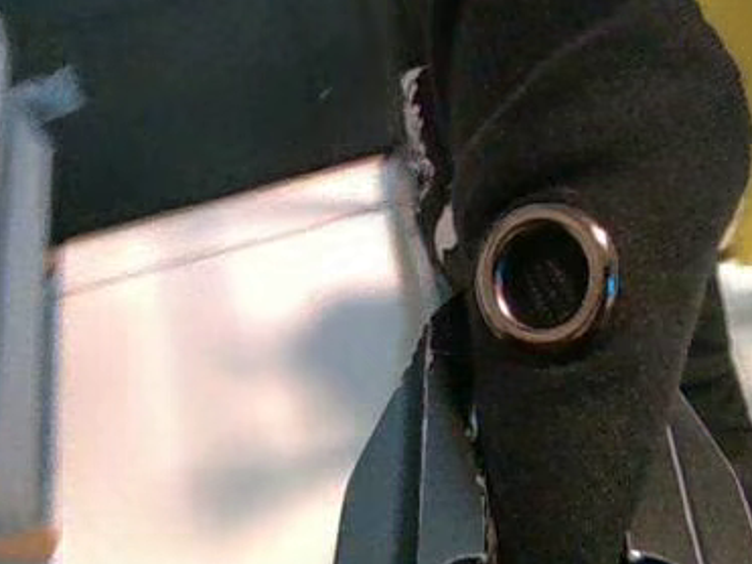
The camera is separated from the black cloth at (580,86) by 7.1 centimeters.
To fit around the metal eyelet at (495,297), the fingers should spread 1.2 centimeters.
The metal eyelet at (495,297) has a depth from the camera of 7.0 centimeters.
